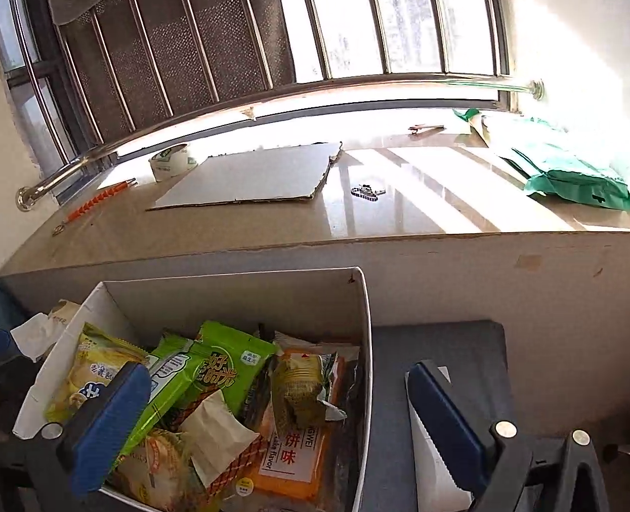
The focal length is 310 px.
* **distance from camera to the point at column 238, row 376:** 23.8cm
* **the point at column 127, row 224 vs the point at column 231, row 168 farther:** the point at column 231, row 168
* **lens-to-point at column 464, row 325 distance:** 33.0cm
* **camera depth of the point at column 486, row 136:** 44.4cm
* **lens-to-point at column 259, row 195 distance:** 38.8cm
